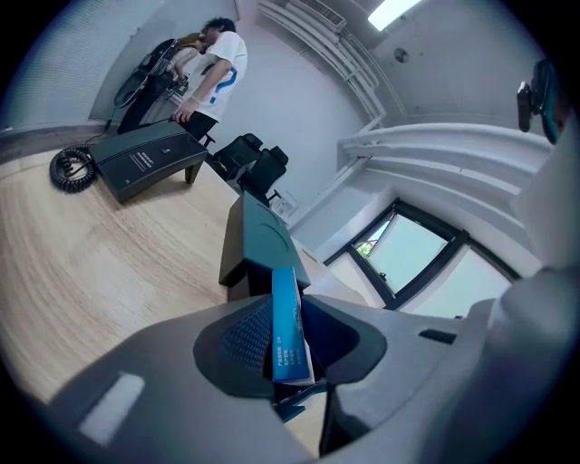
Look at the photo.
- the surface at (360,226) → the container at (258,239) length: 1.69 meters.
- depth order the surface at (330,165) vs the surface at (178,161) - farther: The surface at (330,165).
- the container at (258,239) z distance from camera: 0.23 meters.
